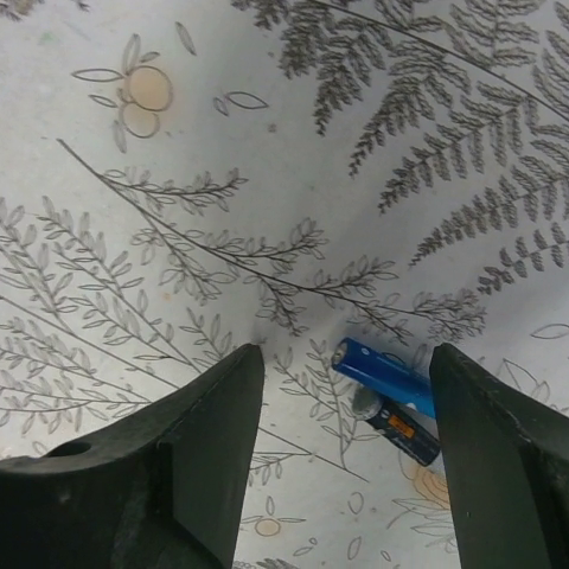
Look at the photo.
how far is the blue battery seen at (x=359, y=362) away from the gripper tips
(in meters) approx. 0.005 m
